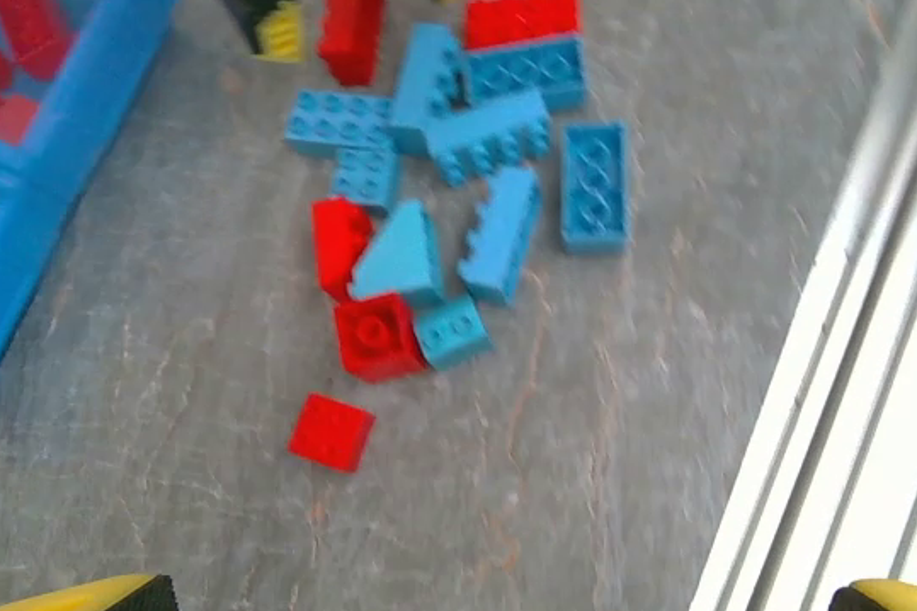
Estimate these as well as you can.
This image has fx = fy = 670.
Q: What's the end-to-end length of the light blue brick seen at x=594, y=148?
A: 67 millimeters
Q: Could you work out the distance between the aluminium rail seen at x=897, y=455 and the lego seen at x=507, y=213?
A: 216 millimeters
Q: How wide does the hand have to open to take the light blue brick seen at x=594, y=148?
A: 32 millimeters
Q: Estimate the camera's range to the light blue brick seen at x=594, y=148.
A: 343 millimeters
